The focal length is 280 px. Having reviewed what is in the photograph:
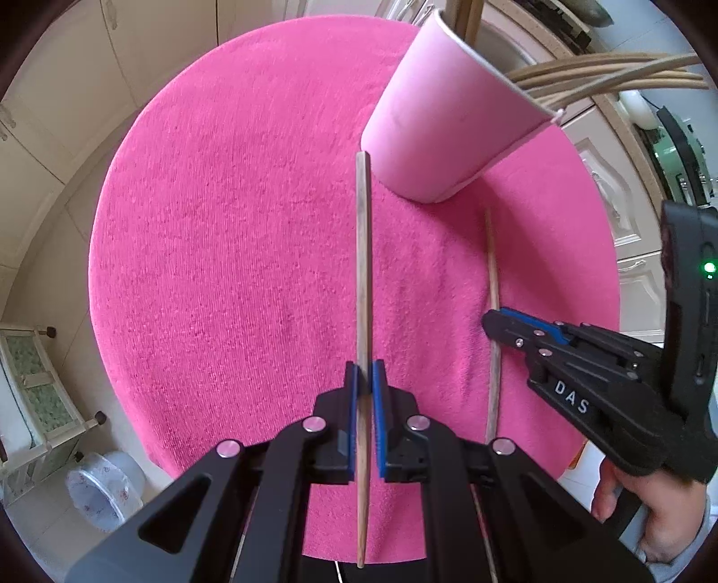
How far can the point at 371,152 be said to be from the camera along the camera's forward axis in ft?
0.52

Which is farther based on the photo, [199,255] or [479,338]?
[479,338]

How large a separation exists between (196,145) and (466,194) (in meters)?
0.20

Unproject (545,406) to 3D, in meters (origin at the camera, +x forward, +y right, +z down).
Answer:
(0.192, 0.163, 0.093)

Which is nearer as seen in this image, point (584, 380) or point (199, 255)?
point (584, 380)

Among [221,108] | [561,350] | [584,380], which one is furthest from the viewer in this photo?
[221,108]

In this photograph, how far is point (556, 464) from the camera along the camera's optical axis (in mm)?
193

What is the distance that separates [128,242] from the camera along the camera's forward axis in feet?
0.39

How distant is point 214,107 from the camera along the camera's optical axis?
13.9 cm

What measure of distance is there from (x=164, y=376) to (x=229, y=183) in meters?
0.12

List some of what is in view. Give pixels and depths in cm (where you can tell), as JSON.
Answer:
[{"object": "pink cup", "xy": [449, 116], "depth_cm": 10.0}, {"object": "wooden chopstick", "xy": [362, 251], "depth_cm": 12.5}, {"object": "pink towel", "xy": [225, 224], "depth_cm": 13.8}, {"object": "white bin", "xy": [97, 493]}]

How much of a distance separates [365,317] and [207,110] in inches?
7.14

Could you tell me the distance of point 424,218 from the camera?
0.569 feet

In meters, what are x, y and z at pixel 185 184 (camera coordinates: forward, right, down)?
(0.132, -0.107, -0.071)

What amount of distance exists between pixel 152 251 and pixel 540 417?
312 mm

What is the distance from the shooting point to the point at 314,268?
0.15m

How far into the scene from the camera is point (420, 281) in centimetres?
16.7

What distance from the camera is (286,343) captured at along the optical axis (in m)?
0.14
